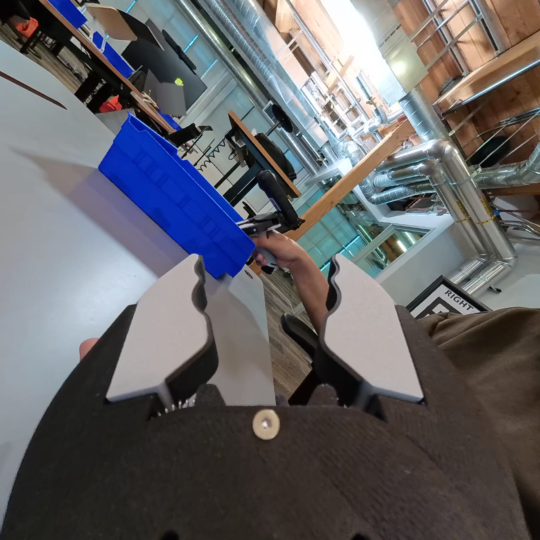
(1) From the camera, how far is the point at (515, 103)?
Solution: 2303 mm.
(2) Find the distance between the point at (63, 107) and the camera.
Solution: 448 mm.
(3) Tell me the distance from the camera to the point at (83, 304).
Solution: 173 mm.
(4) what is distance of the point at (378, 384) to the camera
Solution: 62 mm.
